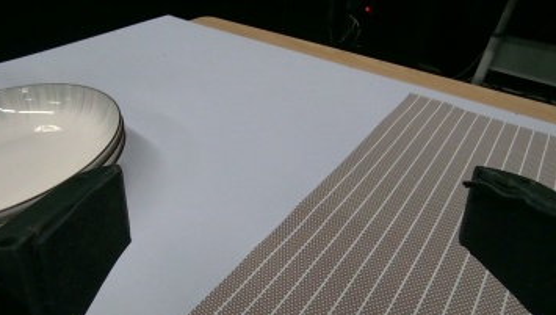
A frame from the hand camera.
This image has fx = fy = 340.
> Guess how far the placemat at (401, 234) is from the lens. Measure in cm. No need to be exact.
24cm
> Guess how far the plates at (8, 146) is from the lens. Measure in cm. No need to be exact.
30cm
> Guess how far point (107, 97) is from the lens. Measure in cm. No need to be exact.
30cm
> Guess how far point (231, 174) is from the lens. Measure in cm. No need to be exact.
29cm
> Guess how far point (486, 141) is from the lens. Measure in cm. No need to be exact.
33cm
